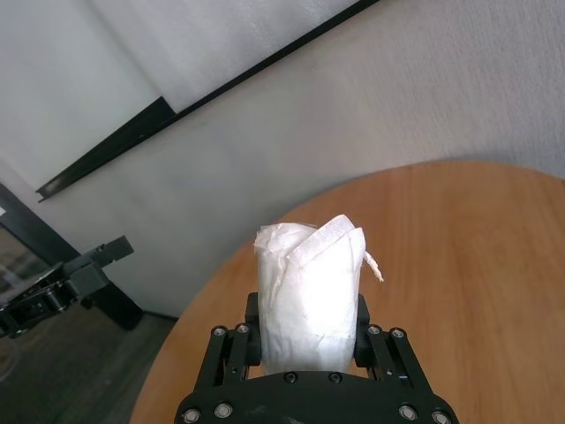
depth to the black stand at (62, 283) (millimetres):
286
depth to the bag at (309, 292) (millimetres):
128
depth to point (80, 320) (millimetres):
3027
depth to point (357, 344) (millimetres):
136
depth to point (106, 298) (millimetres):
2276
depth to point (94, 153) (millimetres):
1055
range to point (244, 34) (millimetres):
513
